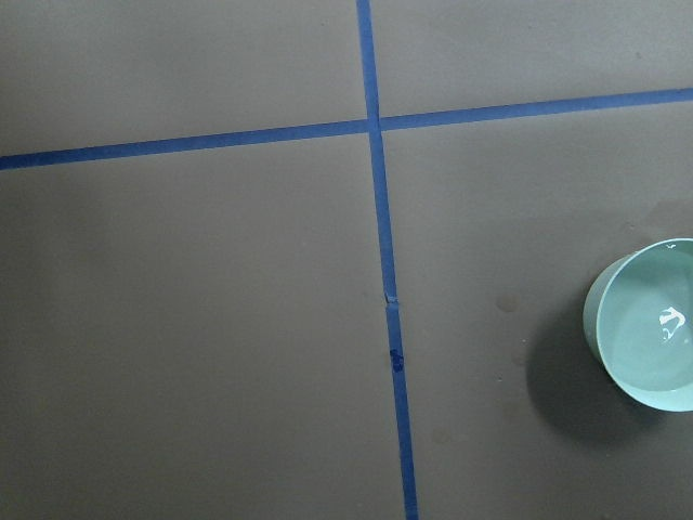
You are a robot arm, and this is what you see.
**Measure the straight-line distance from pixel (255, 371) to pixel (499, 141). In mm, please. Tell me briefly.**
A straight line from pixel (255, 371) to pixel (499, 141) would be 255 mm long.

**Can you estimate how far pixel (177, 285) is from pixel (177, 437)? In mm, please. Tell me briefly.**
distance from pixel (177, 437) to pixel (177, 285) is roughly 117 mm

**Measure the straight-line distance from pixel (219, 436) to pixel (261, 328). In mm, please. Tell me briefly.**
The 3D distance between pixel (219, 436) and pixel (261, 328) comes to 89 mm.

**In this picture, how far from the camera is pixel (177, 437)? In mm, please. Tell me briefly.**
Relative to the camera, pixel (177, 437) sits at a depth of 386 mm.

